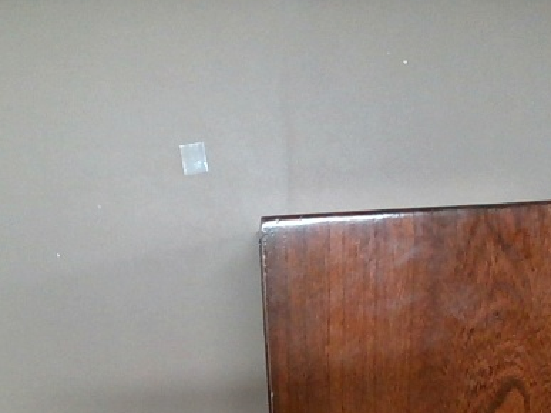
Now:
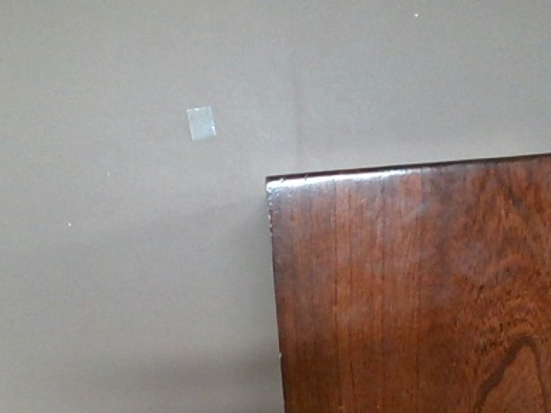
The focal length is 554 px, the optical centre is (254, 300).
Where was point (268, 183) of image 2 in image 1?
[263, 223]
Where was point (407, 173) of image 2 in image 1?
[400, 216]
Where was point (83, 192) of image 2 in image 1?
[73, 224]
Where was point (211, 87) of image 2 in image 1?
[204, 125]
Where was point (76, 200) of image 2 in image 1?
[65, 231]
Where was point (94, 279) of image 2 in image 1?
[81, 311]
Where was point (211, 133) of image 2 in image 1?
[203, 169]
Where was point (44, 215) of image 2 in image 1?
[33, 246]
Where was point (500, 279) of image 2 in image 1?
[490, 323]
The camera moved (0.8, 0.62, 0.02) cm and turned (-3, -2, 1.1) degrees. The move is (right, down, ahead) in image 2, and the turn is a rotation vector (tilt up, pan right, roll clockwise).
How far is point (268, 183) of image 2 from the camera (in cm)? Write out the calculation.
In image 1: (263, 223)
Lens distortion: small
With the camera's turn undone = (263, 223) rotated by (3, 2, -1.1) degrees = (281, 193)
Disparity in x = 281 − 268 = 13 px
Pixels from centre = 281 − 254 = 27 px
Depth = (focal length × move right − pixels from centre × move ahead) / disparity = (554 × 0.8 − 27 × 0.02) / 13 = (443.2 − 0.54) / 13 = 442.66 / 13 = 34.1 cm
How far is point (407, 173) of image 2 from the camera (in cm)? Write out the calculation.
In image 1: (400, 216)
Lens distortion: small
With the camera's turn undone = (400, 216) rotated by (3, 2, -1.1) degrees = (420, 182)
Disparity in x = 420 − 407 = 13 px
Pixels from centre = 420 − 254 = 166 px
Depth = (focal length × move right − pixels from centre × move ahead) / disparity = (554 × 0.8 − 166 × 0.02) / 13 = (443.2 − 3.32) / 13 = 439.88 / 13 = 33.8 cm
